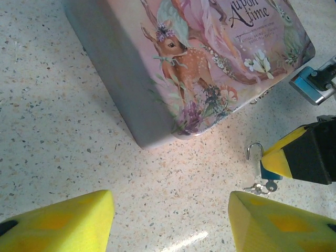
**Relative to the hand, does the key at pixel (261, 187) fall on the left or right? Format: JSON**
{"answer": "right"}

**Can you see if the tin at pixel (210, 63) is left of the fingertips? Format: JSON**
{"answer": false}

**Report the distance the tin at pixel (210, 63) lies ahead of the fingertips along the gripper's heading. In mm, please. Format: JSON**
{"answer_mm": 103}

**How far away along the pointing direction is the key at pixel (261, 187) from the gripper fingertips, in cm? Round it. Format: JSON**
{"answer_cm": 14}

